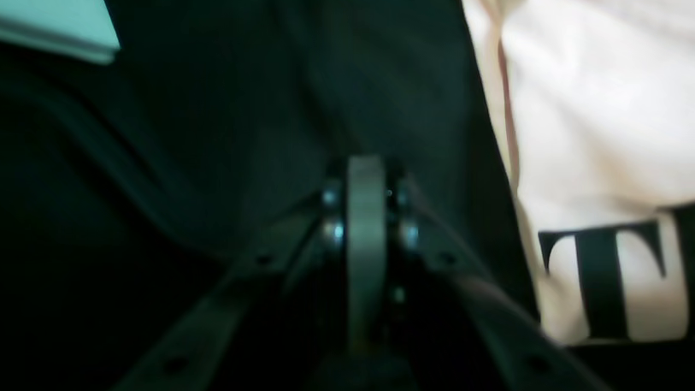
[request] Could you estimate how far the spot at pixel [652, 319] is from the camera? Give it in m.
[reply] 0.203 m
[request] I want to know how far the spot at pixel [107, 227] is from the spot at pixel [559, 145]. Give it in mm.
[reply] 307 mm
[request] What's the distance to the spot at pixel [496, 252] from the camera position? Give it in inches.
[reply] 9.4 in
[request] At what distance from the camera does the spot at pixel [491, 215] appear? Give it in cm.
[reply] 23.9 cm
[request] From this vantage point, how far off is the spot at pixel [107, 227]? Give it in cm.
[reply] 34.5 cm
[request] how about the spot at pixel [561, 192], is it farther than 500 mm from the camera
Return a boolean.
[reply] false
